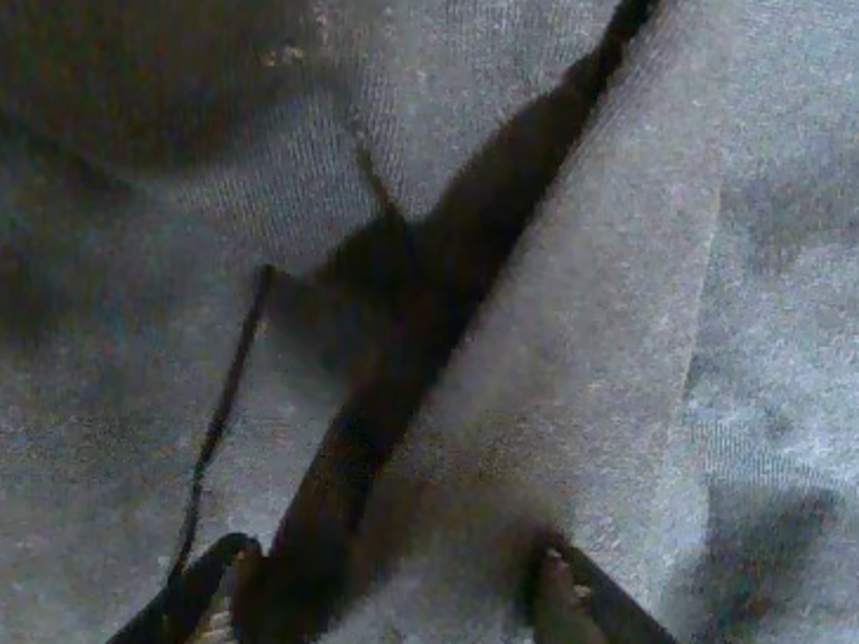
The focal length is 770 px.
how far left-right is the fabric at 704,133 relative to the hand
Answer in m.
0.040 m right, approximately.

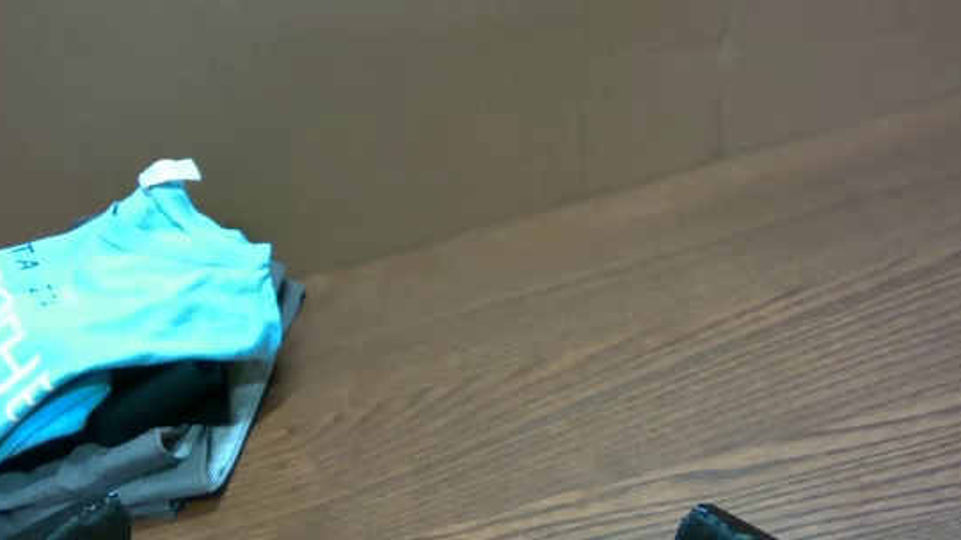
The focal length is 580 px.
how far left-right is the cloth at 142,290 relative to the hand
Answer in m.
0.178 m left, approximately.

